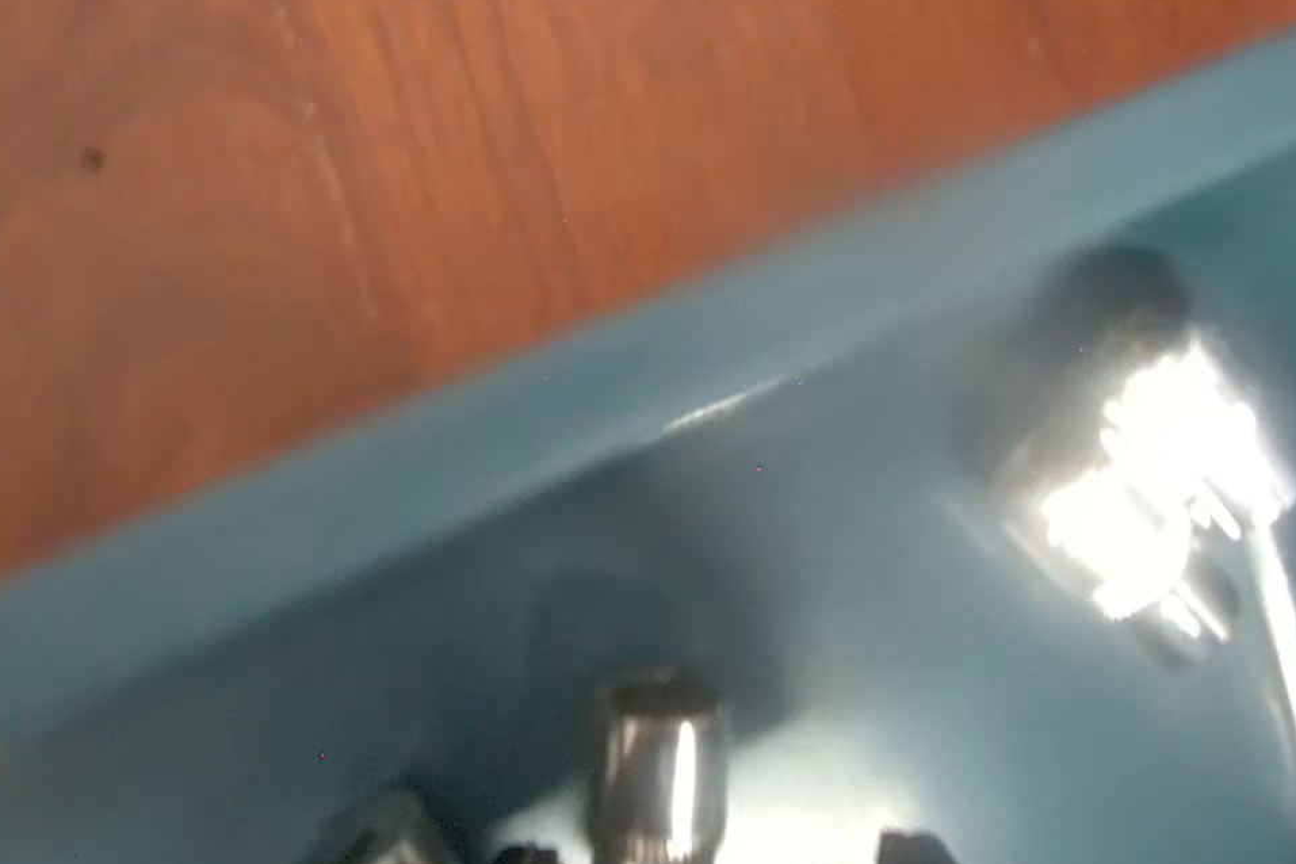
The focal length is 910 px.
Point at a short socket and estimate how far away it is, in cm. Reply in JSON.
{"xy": [660, 784], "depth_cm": 10.3}
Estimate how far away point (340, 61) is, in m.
0.099
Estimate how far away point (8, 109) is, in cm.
9.3
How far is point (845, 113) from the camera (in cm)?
11.1
